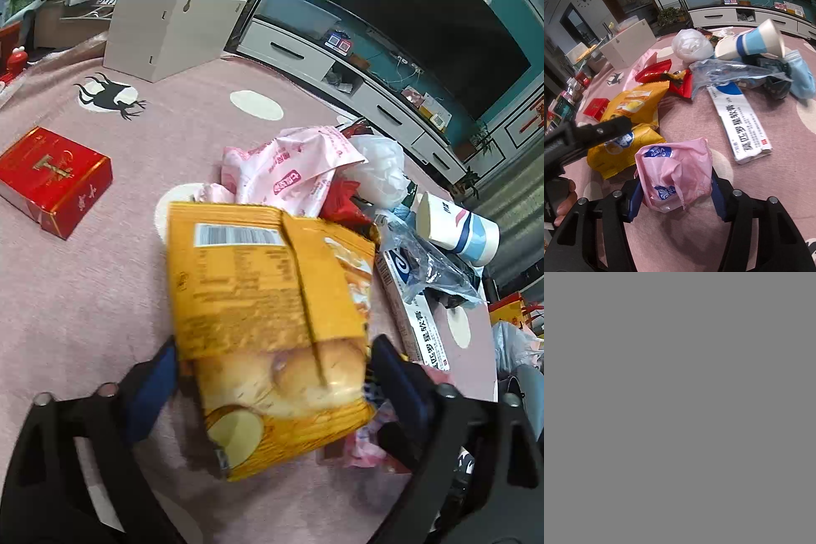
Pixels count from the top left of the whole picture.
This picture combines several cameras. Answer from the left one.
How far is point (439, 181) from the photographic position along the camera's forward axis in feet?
6.176

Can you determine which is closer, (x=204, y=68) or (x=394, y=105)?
(x=204, y=68)

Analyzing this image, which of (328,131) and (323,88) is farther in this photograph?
(323,88)

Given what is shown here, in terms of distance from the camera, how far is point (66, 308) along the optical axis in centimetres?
10.6

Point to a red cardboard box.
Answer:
(50, 179)

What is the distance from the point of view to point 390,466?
10.6 centimetres

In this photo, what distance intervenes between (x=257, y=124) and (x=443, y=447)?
30.4 centimetres

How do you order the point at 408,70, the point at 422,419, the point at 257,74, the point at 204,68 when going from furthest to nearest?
the point at 408,70
the point at 257,74
the point at 204,68
the point at 422,419

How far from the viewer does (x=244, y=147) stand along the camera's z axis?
223mm

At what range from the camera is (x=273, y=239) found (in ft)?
0.366

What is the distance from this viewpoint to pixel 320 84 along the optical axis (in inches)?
54.62

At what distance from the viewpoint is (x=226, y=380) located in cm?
7.8

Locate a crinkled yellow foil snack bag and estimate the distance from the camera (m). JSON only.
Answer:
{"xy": [262, 317], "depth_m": 0.090}

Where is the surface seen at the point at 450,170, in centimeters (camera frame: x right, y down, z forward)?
(154.2, -88.0, 170.2)

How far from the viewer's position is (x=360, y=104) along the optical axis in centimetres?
145.1

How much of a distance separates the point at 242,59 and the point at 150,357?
459 mm

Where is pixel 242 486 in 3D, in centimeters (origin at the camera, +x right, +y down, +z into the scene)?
(-1.7, 11.8, 10.4)

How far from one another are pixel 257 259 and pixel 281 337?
3.4cm

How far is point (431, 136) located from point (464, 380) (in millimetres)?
2013
